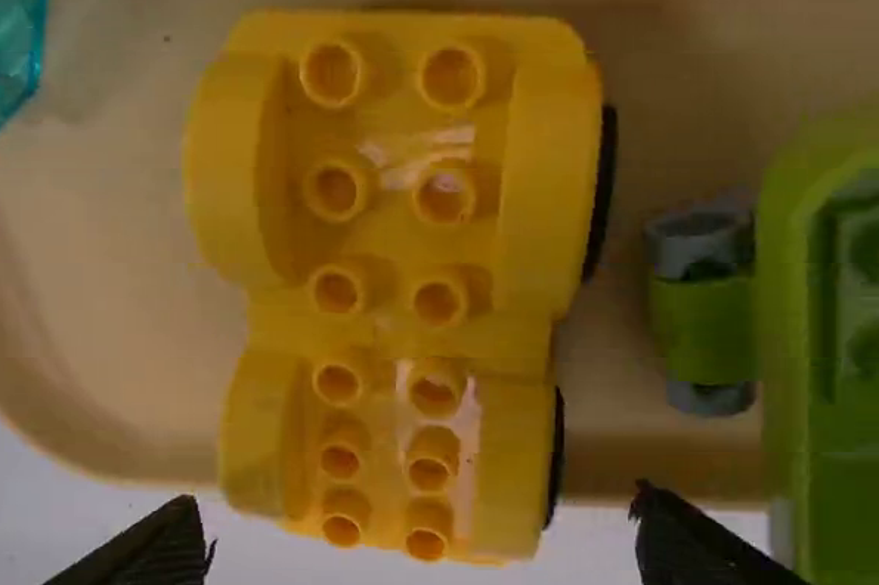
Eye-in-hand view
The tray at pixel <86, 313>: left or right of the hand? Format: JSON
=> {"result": "left"}
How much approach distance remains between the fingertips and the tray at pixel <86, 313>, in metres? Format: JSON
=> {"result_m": 0.050}
